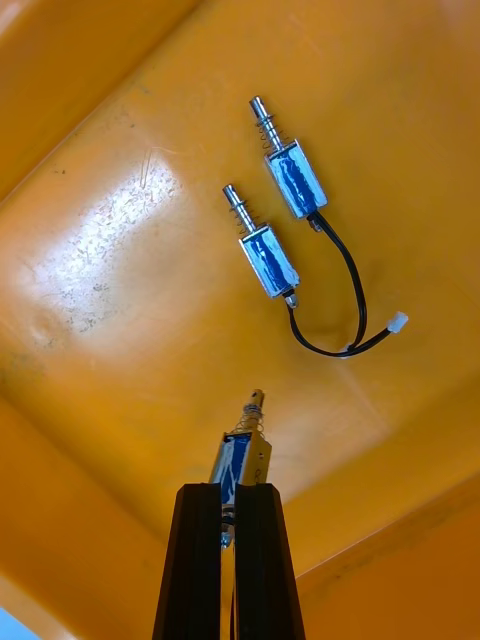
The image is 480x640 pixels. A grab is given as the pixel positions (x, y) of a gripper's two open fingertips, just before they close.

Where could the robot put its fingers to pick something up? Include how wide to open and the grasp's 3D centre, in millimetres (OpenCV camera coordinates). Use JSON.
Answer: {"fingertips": [[281, 276], [378, 202]], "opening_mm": 53, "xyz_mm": [44, -32, 177]}

